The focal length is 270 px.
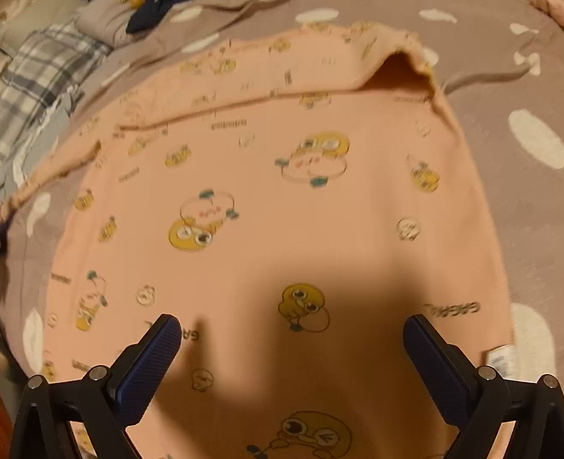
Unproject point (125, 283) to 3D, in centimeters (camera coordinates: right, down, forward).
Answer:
(-10.0, 3.3, 14.6)

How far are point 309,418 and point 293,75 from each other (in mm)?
248

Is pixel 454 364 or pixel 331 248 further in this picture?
pixel 331 248

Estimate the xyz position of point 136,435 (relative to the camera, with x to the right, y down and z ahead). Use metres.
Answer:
(-0.086, 0.115, 0.100)

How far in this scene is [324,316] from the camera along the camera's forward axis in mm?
113

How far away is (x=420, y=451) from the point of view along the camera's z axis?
7.2cm

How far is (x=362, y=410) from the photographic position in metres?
0.089

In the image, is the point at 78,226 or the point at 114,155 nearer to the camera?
the point at 78,226

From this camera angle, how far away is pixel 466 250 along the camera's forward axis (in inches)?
4.27

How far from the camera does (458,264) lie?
107 mm

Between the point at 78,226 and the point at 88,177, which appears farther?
the point at 88,177

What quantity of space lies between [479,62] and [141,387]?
0.351 meters

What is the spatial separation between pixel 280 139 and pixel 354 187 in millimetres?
63

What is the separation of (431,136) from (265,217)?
11.8 centimetres

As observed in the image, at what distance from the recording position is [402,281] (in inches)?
4.35

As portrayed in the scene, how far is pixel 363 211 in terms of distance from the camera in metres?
0.131

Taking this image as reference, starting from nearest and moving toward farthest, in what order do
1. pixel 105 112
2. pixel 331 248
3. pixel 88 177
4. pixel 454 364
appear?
pixel 454 364 < pixel 331 248 < pixel 88 177 < pixel 105 112

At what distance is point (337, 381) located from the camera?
0.320 feet

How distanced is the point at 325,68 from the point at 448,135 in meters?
0.125

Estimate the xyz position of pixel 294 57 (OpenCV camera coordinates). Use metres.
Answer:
(0.010, -0.173, 0.227)

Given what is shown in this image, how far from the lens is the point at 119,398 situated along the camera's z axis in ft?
0.178

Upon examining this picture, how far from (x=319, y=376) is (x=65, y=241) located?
0.764 feet

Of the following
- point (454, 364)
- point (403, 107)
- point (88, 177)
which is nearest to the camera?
point (454, 364)
